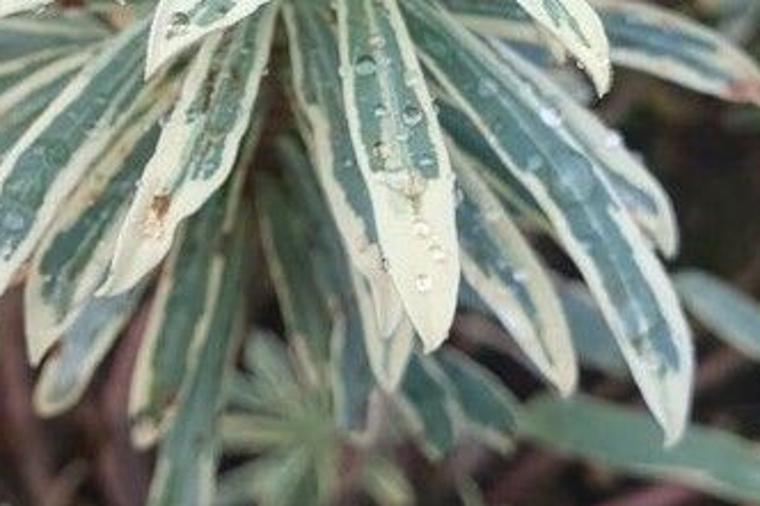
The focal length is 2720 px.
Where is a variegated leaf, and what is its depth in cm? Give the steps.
Position in the image: (571, 204)
Opposite edges: (420, 3), (685, 420)
Apparent size = √((685 − 420)² + (420 − 3)²) = 494 px
True size ≈ 7.1 cm
Distance = focal length × true size ÷ apparent size = 2720 × 7.1 ÷ 494 = 39.1 cm
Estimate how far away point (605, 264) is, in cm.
39.1
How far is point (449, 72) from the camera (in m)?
0.397
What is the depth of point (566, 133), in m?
0.396
